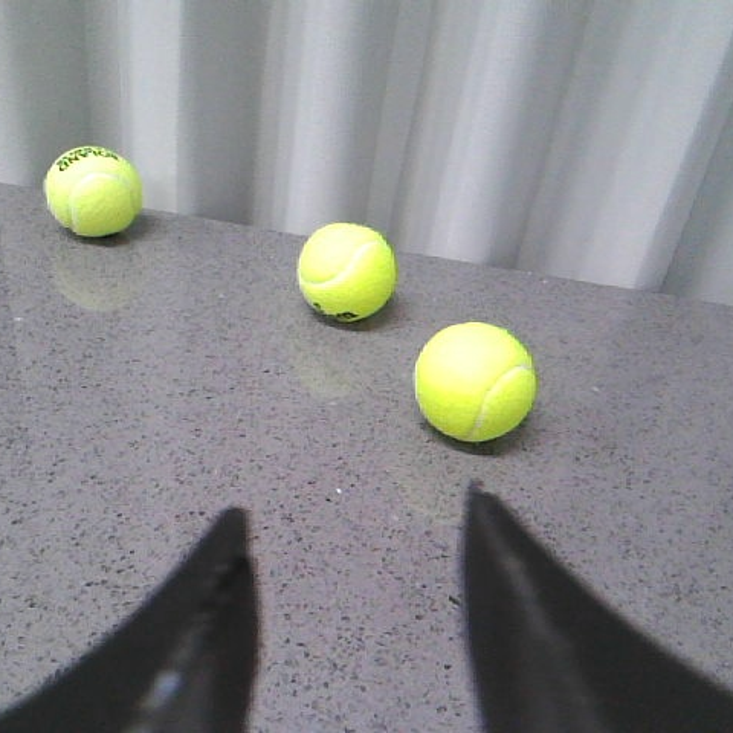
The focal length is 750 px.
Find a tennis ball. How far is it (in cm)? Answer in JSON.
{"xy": [93, 187], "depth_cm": 54.3}
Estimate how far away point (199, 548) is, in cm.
10.3
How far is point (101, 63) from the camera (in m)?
0.62
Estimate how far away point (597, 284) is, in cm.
63.6
